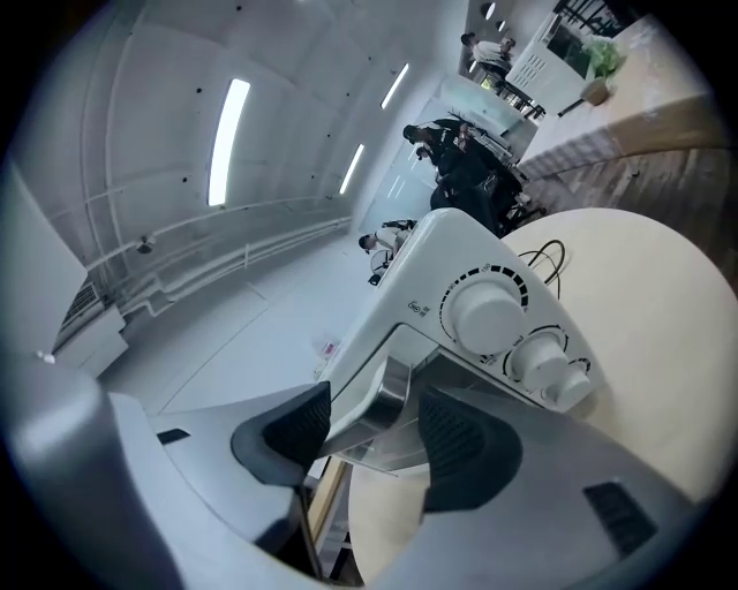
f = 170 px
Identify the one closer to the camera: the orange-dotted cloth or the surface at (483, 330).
Not in the image.

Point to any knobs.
(486, 310)

